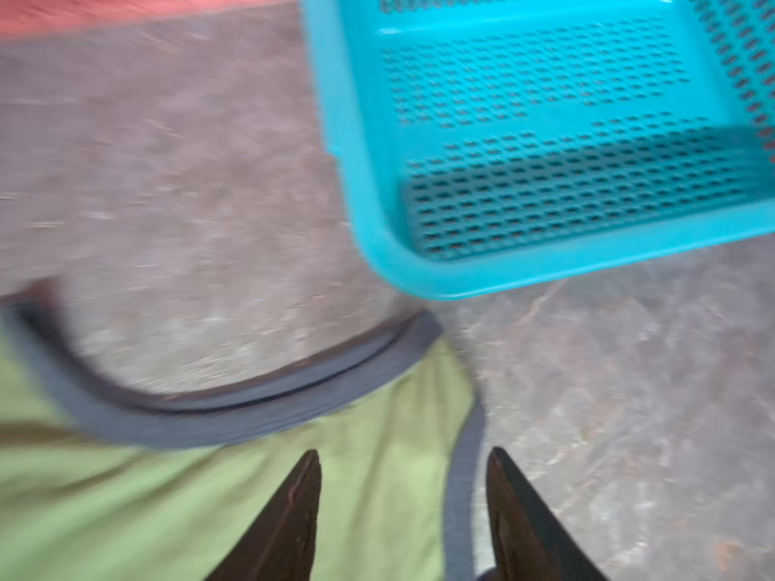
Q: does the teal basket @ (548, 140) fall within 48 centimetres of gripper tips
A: yes
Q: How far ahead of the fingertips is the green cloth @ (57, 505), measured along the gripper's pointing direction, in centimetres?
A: 4.9 centimetres
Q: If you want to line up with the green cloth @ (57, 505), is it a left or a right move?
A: left
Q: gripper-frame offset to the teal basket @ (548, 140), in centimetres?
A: 12.0 centimetres right; 6.6 centimetres up; 21.2 centimetres forward
